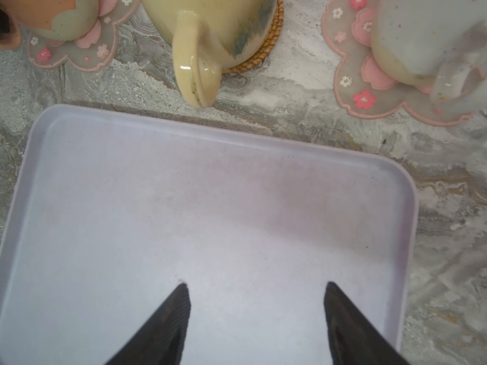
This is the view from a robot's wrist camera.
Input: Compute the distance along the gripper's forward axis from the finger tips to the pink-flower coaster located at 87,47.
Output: Approximately 0.210 m.
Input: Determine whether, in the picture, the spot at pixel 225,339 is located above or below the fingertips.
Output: Below.
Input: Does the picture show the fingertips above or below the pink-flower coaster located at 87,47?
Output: Below.
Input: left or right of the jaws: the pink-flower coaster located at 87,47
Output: Left.
